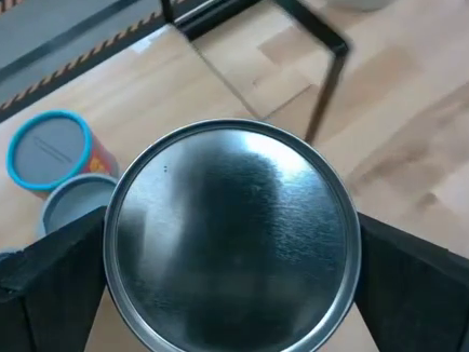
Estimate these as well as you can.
Input: Left or right of the gripper: the blue-rimmed can at (49, 152)?
Output: left
Input: how far till the fingertips are even with the blue-rimmed can at (49, 152)
[millimeters]
Output: 138
